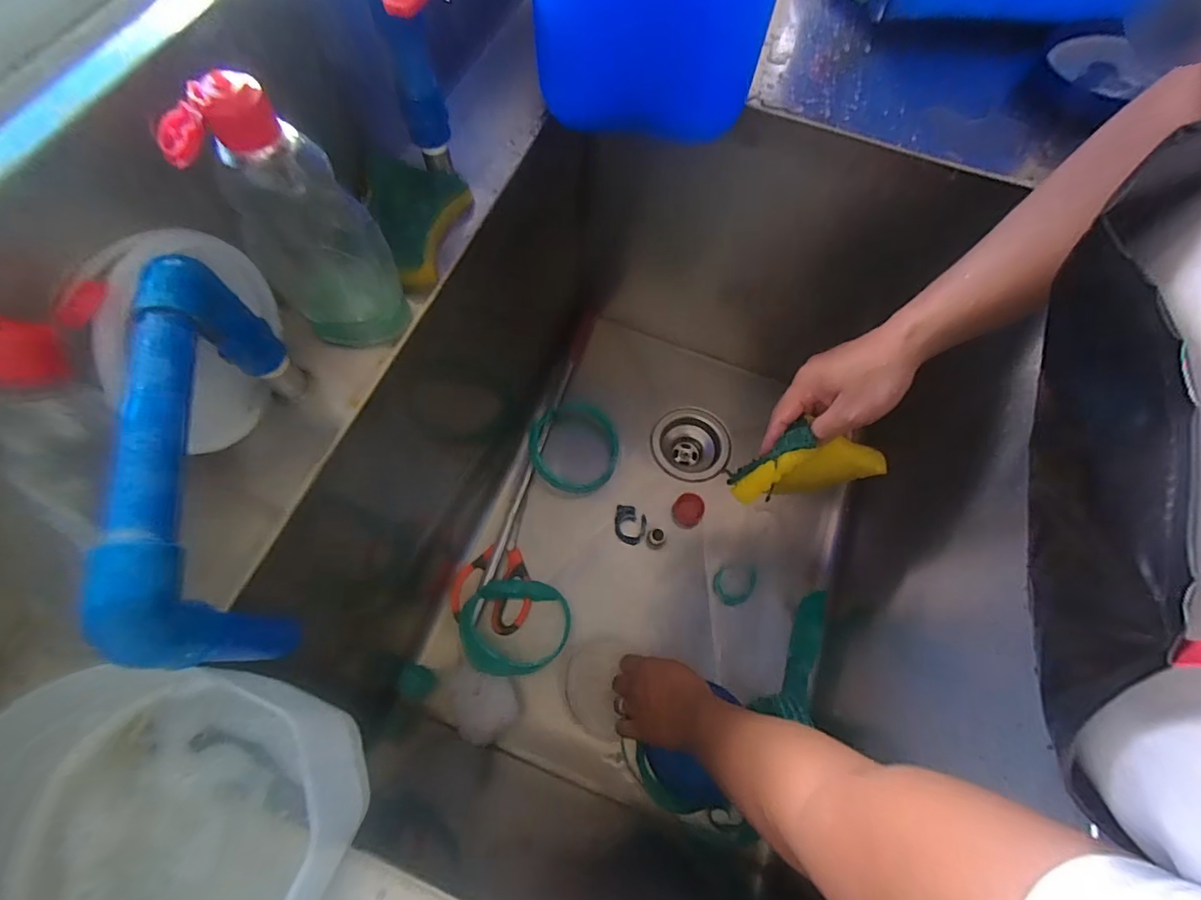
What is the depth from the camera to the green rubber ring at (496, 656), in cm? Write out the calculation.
Opposite edges: (457, 621), (571, 621)
Real size parallel to the image plane ~ 13.6 cm
Size in the image = 571 - 457 = 114 px
Focal length ~ 520 px
Depth = focal length * real size / size in the image = 520 * 13.6 / 114 = 62.0 cm
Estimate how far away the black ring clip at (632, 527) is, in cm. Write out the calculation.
Opposite edges: (630, 505), (631, 546)
Real size parallel to the image plane ~ 5.5 cm
Size in the image = sqrt((631 - 630)**2 + (546 - 505)**2) = 41 px
Depth = focal length * real size / size in the image = 520 * 5.5 / 41 = 69.8 cm
